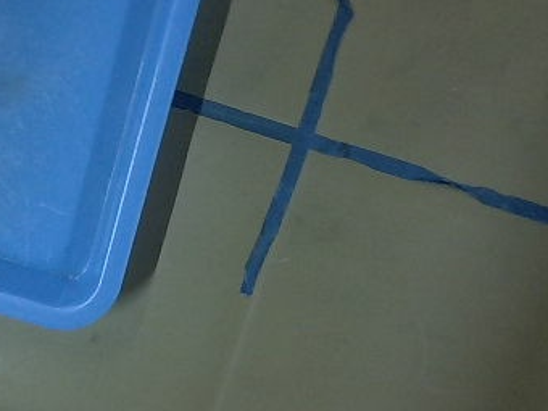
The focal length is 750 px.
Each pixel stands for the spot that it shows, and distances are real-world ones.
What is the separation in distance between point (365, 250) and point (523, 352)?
115 mm

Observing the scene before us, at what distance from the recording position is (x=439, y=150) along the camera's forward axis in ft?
1.47

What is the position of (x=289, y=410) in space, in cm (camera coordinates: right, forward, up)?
(0.9, 48.2, -12.9)

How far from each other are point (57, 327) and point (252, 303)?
0.12m

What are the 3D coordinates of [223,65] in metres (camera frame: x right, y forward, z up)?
(-0.030, 0.435, 0.082)

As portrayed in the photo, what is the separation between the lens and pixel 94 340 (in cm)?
47.1

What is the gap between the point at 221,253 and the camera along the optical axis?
459 millimetres

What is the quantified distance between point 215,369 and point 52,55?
8.61 inches

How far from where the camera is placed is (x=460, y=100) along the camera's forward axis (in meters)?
0.44

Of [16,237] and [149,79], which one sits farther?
[16,237]

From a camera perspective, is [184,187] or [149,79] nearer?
[149,79]

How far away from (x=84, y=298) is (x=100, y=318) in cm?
3.5

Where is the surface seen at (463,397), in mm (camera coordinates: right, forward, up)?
(116, 482, -118)

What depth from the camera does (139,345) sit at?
0.47m

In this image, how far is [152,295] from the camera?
46.4 cm

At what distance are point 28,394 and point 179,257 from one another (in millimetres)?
138

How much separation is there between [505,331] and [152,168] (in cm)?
23.5

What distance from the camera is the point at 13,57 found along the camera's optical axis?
0.43 meters

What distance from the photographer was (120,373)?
0.47 meters

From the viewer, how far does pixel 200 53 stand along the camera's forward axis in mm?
433
